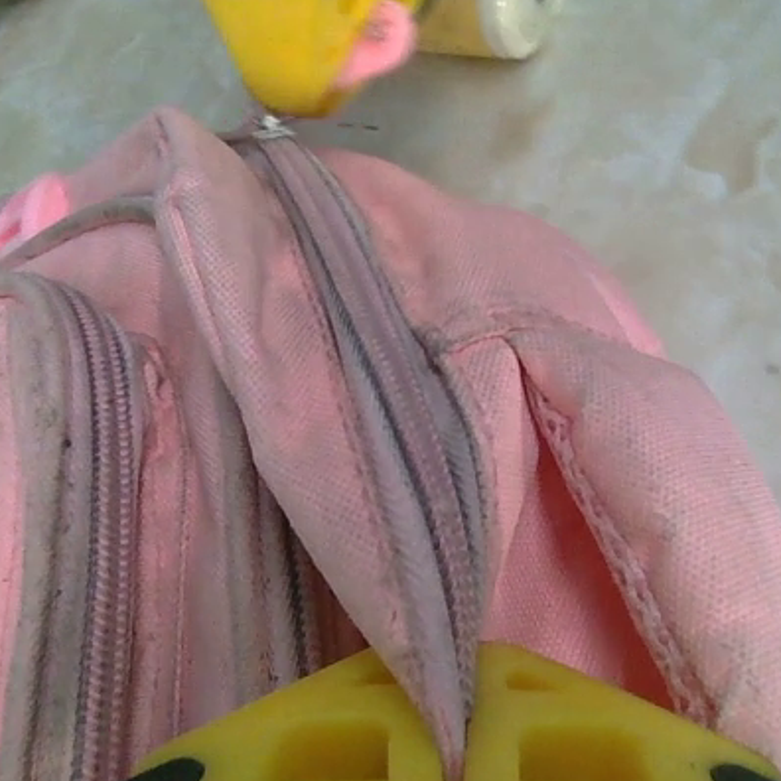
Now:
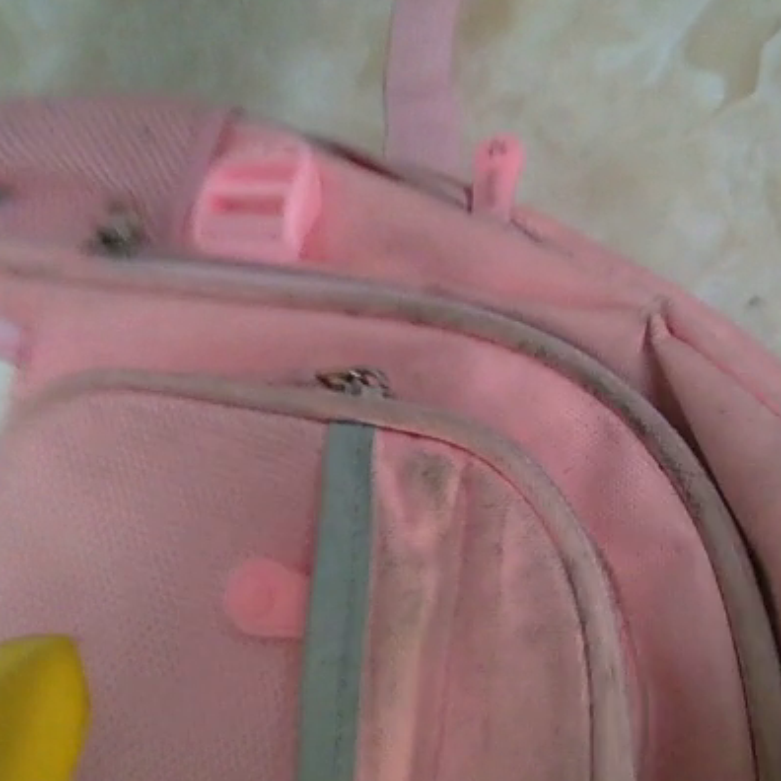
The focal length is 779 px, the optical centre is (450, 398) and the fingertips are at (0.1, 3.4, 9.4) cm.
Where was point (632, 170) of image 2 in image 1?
[649, 260]
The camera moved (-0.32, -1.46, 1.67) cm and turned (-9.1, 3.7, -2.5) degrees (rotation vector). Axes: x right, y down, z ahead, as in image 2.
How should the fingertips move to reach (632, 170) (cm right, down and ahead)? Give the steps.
Same point in image 1: (649, 260)
Lens distortion: small
Corrected for the turn = (649, 260) rotated by (9.1, -3.7, 2.5) degrees = (612, 139)
Parallax in y = 139 − 170 = -31 px
Pixels from centre = 139 − 398 = -259 px
Depth = (focal length × move down − pixels from centre × move ahead) / parallax = (779 × (-1.46) − (-259) × 1.67) / (-31) = (-1137.34 − (-432.53)) / (-31) = -704.81 / (-31) = 22.7 cm
Right of the camera = (x − centre x) × depth / focal length = (632 − 450) × 22.7 / 779 = 5.3 cm
Down from the camera = (y − centre y) × depth / focal length = (170 − 398) × 22.7 / 779 = -6.6 cm
Offset = (right, down, depth) − fingertips = (5.3, -6.6, 22.7) − (0.1, 3.4, 9.4) = (5.2, -10.0, 13.3) cm
Between the fingers? no
